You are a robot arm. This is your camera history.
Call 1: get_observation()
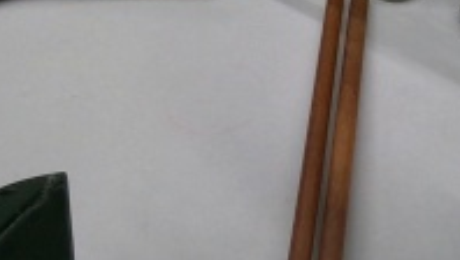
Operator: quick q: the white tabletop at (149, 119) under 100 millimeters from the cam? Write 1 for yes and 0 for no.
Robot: 0
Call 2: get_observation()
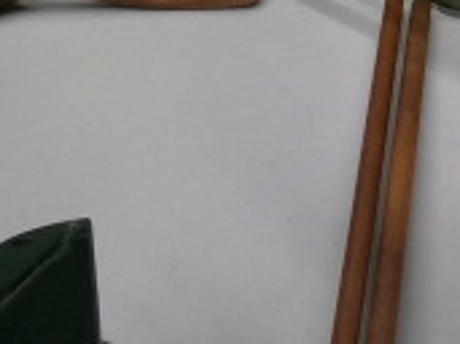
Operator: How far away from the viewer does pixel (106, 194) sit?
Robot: about 190 millimeters
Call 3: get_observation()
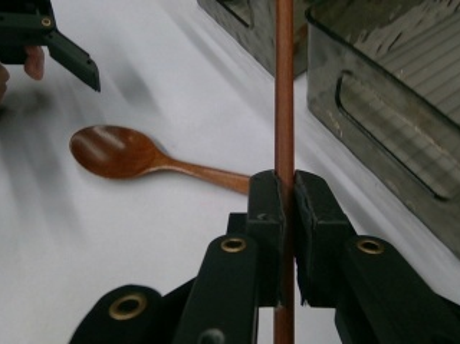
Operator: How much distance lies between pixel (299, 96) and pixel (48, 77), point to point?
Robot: about 239 millimeters
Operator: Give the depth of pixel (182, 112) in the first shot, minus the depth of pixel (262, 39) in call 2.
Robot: -38 millimeters
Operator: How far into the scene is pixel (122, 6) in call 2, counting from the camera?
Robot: about 268 millimeters
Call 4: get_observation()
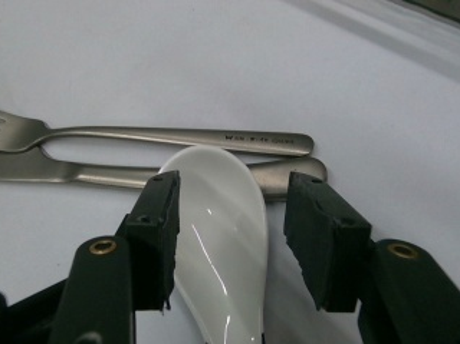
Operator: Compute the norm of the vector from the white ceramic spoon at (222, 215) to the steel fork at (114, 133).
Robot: about 75 millimeters
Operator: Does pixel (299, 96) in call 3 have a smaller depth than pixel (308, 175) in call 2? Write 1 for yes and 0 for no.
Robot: 0
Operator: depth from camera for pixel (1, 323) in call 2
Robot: about 66 millimeters
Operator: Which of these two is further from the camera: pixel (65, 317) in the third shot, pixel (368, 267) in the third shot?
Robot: pixel (65, 317) in the third shot
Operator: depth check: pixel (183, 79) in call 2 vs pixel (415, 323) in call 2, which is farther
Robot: pixel (183, 79) in call 2
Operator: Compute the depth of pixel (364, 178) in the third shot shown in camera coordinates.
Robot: about 193 millimeters
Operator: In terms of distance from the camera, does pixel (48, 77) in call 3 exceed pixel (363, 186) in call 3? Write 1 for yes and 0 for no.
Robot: 1
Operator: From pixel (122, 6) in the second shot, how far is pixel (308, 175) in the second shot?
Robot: about 136 millimeters
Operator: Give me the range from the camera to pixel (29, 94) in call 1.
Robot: about 216 millimeters
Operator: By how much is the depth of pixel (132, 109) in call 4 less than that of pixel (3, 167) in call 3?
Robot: 107 millimeters
